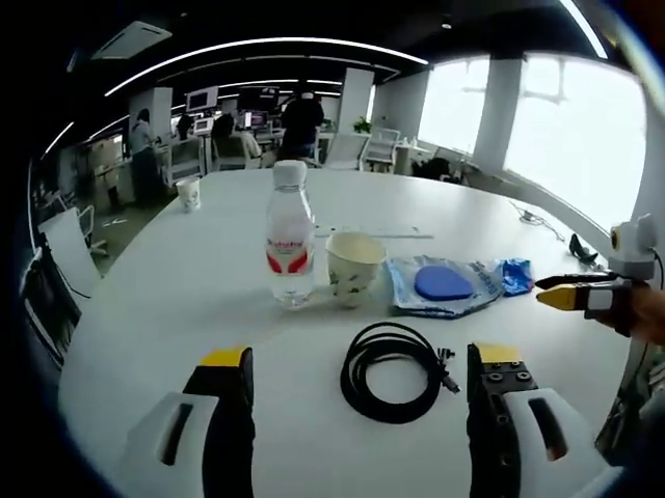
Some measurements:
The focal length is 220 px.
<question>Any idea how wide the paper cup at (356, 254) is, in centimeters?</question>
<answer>5.8 centimeters</answer>
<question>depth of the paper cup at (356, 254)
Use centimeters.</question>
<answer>28.5 centimeters</answer>
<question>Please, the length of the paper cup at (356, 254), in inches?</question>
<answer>3.8 inches</answer>
